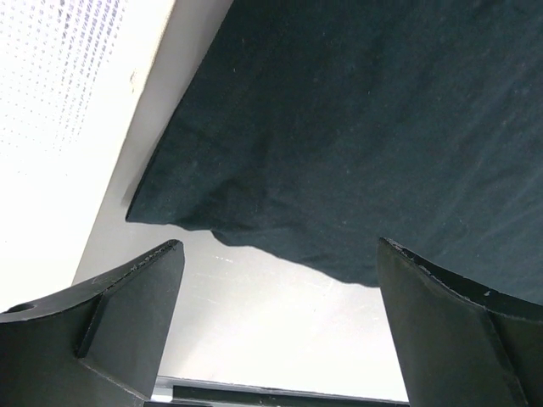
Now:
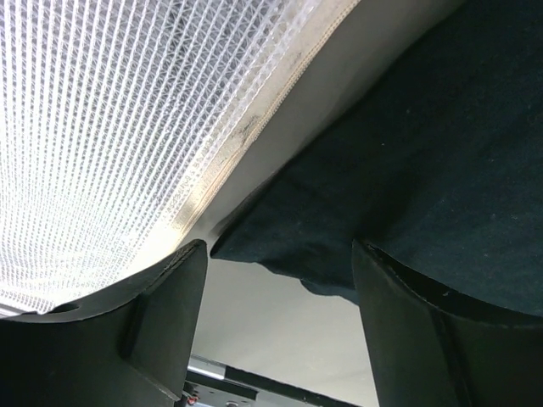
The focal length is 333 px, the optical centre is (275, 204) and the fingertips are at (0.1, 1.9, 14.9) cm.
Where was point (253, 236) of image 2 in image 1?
[159, 187]
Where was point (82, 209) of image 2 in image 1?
out of view
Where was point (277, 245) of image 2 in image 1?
[183, 193]
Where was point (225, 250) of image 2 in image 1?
[138, 208]
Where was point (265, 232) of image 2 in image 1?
[169, 180]
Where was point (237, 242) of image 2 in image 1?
[148, 196]
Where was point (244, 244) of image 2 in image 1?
[154, 197]
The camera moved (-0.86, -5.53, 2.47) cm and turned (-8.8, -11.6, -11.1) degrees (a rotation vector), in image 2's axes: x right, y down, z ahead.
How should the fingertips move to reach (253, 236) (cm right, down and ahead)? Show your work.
Match in image 1: (159, 187)
Lens distortion: small
Without the rotation = (159, 187) rotated by (8.8, 11.6, 11.1) degrees = (239, 122)
Shift in y = 122 − 236 = -114 px
Pixels from centre = 122 − 204 = -82 px
Depth = (focal length × move down − pixels from centre × move ahead) / shift = (333 × (-5.53) − (-82) × 2.47) / (-114) = (-1841.49 − (-202.54)) / (-114) = -1638.95 / (-114) = 14.4 cm
Right of the camera = (x − centre x) × depth / focal length = (253 − 275) × 14.4 / 333 = -1.0 cm
Down from the camera = (y − centre y) × depth / focal length = (236 − 204) × 14.4 / 333 = 1.4 cm
From the fingertips = (right, down, depth) − fingertips = (-1.0, 1.4, 14.4) − (0.1, 1.9, 14.9) = (-1.1, -0.5, -0.5) cm
Between the fingers? yes
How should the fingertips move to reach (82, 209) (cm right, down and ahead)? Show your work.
Match in image 1: out of view, so can't triangulate
Estimated depth ≈ 15.6 cm
Right of the camera ≈ -9.2 cm
Down from the camera ≈ 0.3 cm
From the fingertips = (right, down, depth) − fingertips = (-9.2, 0.3, 15.6) − (0.1, 1.9, 14.9) = (-9.3, -1.6, 0.7) cm
Between the fingers? no
